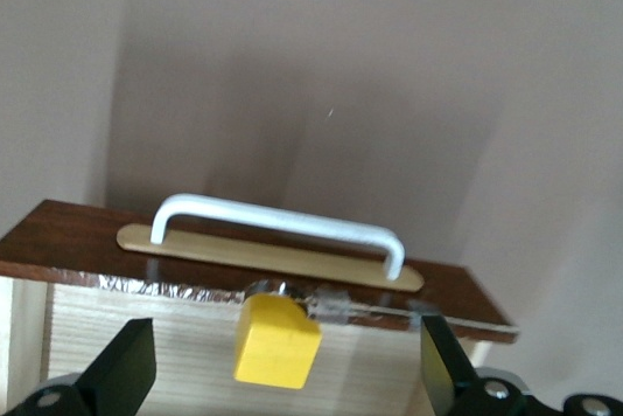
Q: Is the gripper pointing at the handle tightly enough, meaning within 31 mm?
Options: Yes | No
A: No
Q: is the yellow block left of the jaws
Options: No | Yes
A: Yes
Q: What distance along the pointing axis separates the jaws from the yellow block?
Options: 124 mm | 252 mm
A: 124 mm
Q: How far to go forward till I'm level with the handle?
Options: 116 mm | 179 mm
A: 116 mm
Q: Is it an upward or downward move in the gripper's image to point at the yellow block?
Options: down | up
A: down
